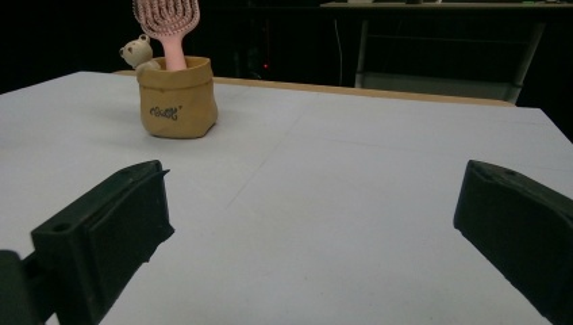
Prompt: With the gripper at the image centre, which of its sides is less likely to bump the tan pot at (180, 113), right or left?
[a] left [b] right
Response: b

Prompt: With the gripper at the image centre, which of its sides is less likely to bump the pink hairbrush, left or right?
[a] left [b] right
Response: b

